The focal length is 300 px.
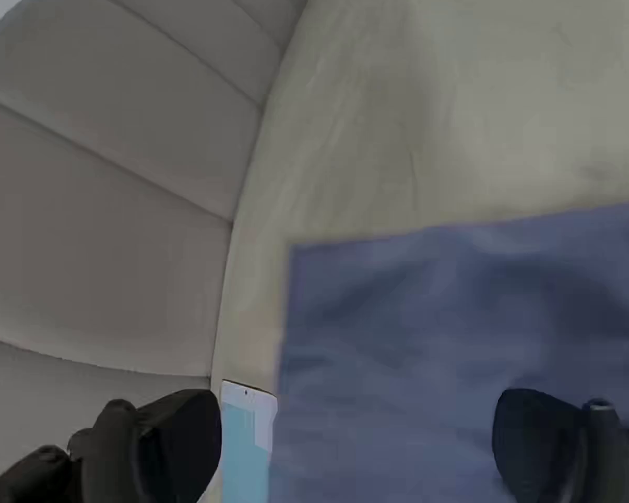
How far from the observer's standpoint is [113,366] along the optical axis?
7.94 inches

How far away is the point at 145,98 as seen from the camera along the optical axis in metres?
0.240

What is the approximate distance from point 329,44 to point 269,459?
1.521 feet

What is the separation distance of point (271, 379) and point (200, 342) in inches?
3.70

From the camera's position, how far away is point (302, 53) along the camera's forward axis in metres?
0.378

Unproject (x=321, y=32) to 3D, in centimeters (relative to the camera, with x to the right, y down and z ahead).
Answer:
(-0.1, -32.6, 36.7)

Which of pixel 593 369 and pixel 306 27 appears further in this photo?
pixel 306 27

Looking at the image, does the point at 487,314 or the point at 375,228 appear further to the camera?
the point at 375,228

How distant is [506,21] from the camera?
0.531ft

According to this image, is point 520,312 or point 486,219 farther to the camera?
point 486,219

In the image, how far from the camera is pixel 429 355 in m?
0.143

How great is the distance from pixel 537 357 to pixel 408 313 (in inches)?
2.93

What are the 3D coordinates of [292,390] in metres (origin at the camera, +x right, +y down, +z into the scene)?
(-0.019, 0.101, 0.202)

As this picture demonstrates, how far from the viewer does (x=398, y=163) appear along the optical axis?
19.6 centimetres

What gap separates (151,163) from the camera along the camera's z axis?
0.247 m

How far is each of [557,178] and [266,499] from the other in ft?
1.013

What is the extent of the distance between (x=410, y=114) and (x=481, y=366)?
180 mm

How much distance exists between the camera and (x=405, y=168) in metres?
0.190

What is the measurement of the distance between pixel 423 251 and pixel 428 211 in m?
0.027

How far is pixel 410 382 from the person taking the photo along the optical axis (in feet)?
0.480

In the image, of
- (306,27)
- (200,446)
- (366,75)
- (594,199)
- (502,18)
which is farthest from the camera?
(306,27)

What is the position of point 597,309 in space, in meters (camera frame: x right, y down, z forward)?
(0.127, 0.026, 0.090)

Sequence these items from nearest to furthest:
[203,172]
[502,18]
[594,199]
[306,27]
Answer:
[594,199] < [502,18] < [203,172] < [306,27]
